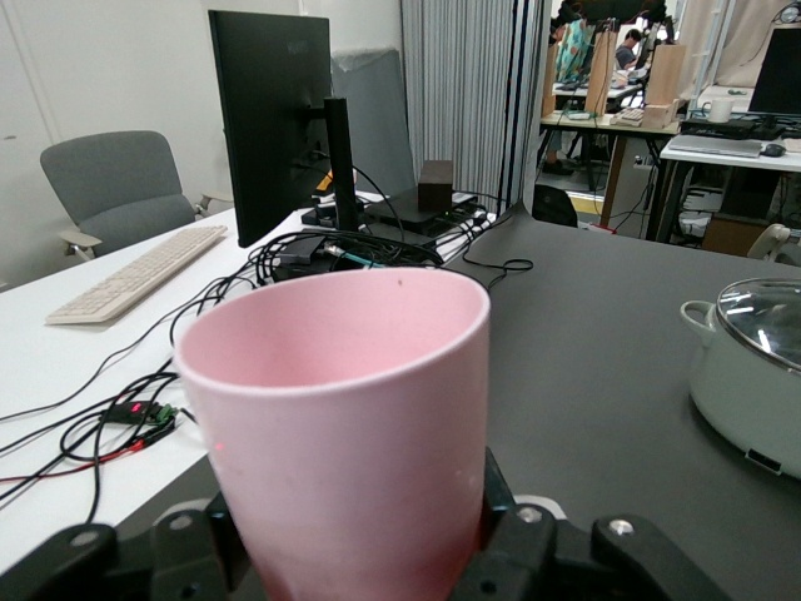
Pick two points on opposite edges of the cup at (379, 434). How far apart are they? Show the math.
Actual size ≈ 5.7 cm
Edges: (203, 434), (484, 434)
Size in pixels = 484 - 203 = 281 px
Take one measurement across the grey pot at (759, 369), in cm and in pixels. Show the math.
Actual size ≈ 20.6 cm
Edges: (740, 281), (740, 451)
Size in pixels = 451 - 281 = 170 px
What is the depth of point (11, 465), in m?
0.569
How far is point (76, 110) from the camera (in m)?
1.901
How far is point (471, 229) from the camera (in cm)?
115.0
